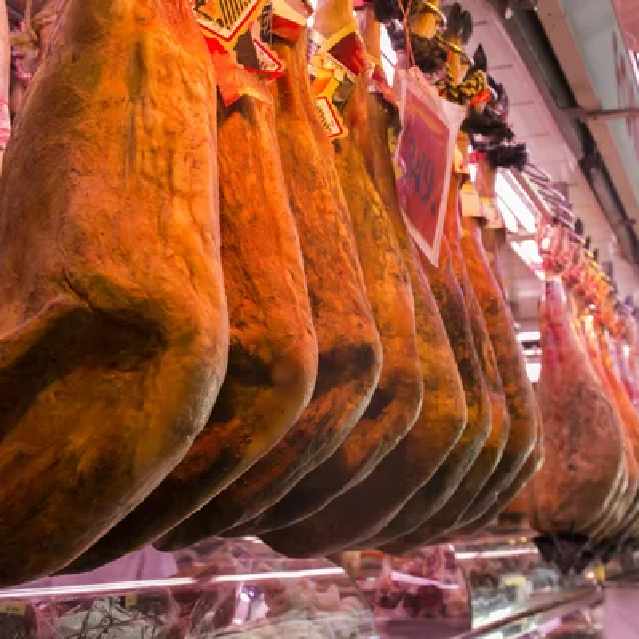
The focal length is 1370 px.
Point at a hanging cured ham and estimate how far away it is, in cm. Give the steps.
Location: (253, 334)
Edge pixels: (152, 540), (262, 85)
Span in pixels = sqrt((262 - 152)^2 + (540 - 85)^2) = 468 px
True span ≈ 54.2 cm
Distance = focal length * true span / span in pixels = 1370 * 54.2 / 468 = 158.7 cm
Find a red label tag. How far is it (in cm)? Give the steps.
Location: (424, 166)
Edge pixels: (417, 80), (435, 264)
Span in pixels = sqrt((435 - 417)^2 + (264 - 80)^2) = 185 px
True span ≈ 28.4 cm
Distance = focal length * true span / span in pixels = 1370 * 28.4 / 185 = 210.3 cm
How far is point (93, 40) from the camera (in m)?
1.561
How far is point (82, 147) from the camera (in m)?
1.514
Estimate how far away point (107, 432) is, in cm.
145.9
